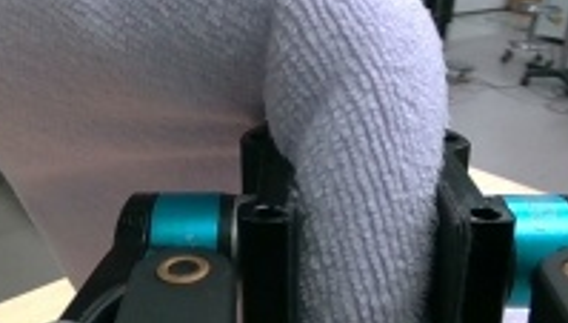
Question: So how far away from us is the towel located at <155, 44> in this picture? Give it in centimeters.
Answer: 8.5

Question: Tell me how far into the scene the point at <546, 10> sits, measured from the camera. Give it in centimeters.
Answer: 444.0

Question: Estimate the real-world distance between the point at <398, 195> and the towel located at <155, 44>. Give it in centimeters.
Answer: 3.9

